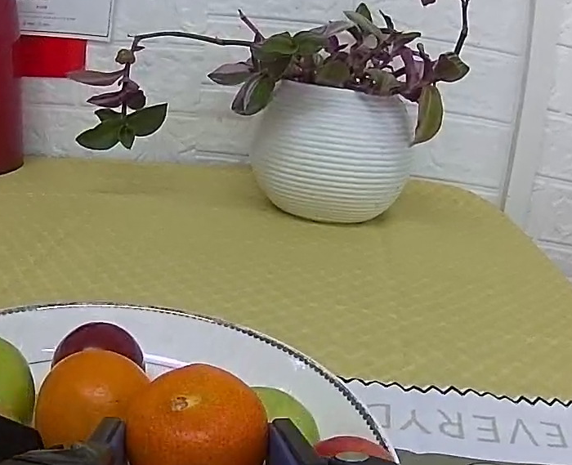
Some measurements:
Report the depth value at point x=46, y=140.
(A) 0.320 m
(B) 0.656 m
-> (B) 0.656 m
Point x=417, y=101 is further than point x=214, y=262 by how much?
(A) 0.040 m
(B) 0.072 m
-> (B) 0.072 m
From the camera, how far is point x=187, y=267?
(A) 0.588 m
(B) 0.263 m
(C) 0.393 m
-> (C) 0.393 m
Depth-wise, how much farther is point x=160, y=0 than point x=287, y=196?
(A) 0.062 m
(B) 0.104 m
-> (B) 0.104 m
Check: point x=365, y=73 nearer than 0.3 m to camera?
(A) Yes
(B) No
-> (B) No
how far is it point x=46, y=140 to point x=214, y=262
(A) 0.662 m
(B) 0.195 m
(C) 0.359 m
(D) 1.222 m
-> (C) 0.359 m
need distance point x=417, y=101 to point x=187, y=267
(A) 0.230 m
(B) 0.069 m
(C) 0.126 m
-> (A) 0.230 m
